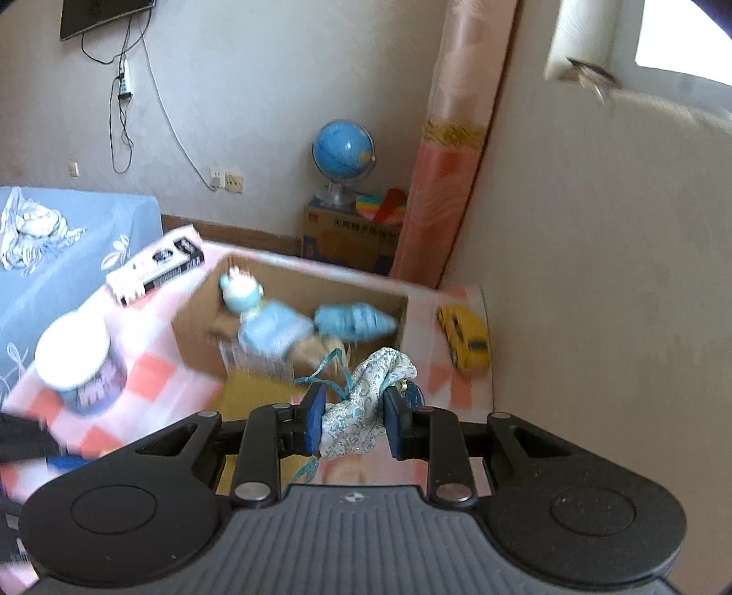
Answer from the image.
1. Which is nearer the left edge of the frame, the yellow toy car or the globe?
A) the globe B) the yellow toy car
A) the globe
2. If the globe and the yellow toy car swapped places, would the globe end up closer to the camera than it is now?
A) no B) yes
B) yes
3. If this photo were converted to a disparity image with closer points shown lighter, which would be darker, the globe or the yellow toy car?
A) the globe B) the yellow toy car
A) the globe
